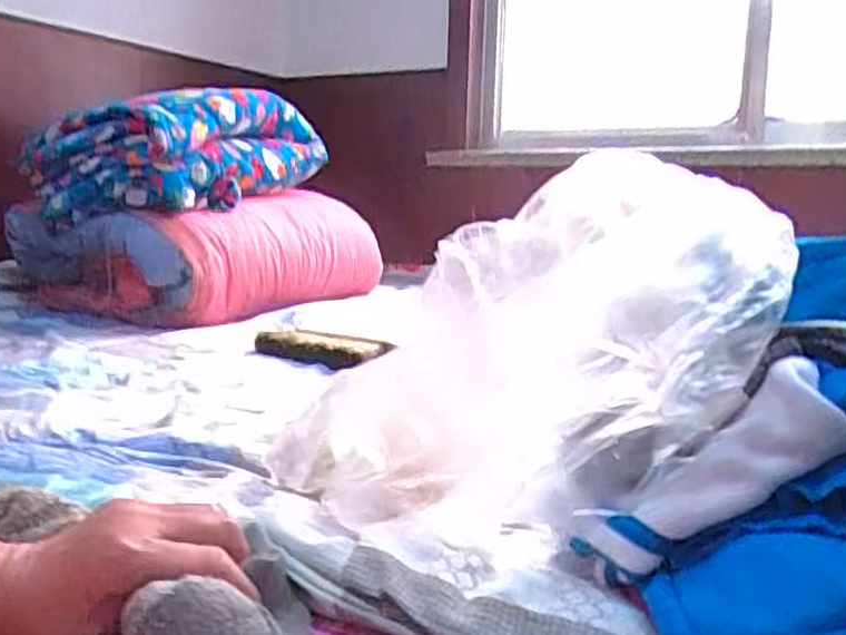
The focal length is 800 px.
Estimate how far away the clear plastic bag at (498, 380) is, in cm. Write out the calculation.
Edge pixels: (714, 177), (404, 541)
Real size: about 23.7 cm
Size in the image = sqrt((714 - 404)^2 + (541 - 177)^2) = 478 px
Distance from the camera = focal length * real size / size in the image = 800 * 23.7 / 478 = 39.7 cm
